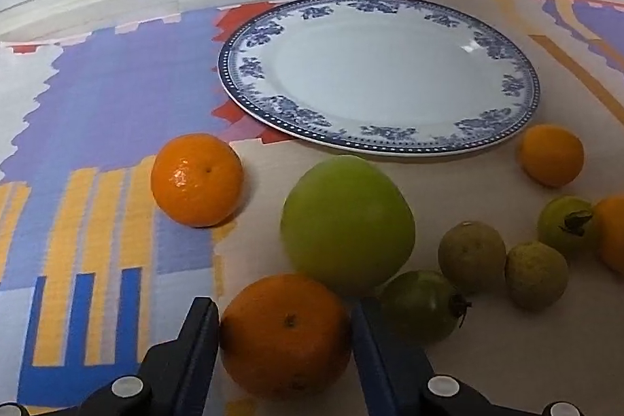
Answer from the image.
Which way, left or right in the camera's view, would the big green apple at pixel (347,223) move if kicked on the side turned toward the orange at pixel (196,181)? Right.
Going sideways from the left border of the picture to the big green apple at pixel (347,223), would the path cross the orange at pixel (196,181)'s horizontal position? Yes.
